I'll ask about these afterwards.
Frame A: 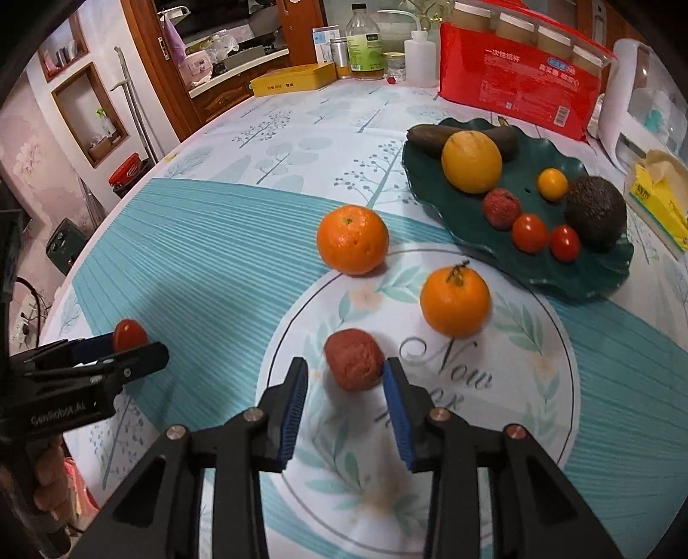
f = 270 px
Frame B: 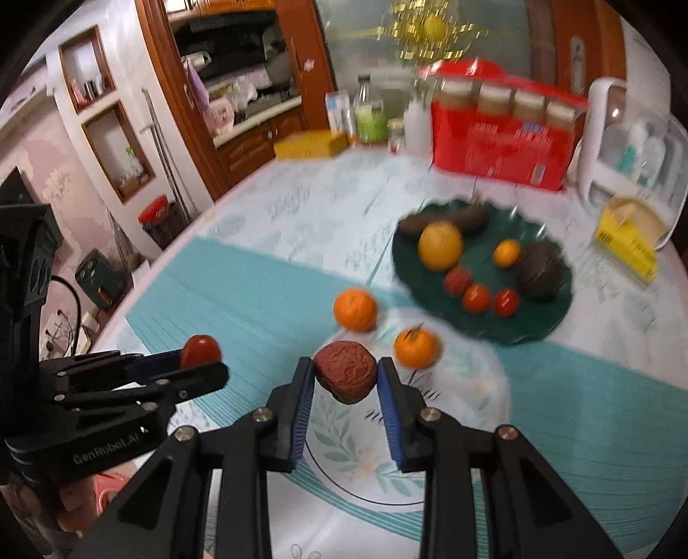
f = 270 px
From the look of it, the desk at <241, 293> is 34.2 cm from the camera.
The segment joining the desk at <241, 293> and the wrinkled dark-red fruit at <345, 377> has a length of 27.7 cm.
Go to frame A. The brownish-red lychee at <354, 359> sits 12.0 cm from the camera.
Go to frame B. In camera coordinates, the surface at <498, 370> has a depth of 21.6 cm.
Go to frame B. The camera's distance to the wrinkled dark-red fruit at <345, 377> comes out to 10.8 cm.
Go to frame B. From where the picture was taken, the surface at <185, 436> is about 6.1 cm away.
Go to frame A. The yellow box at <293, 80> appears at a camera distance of 40.6 cm.
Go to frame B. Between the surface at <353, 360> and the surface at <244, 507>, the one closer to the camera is the surface at <244, 507>.
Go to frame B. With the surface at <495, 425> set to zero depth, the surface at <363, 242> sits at 17.5 cm.
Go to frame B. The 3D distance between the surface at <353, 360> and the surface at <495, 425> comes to 17.2 cm.
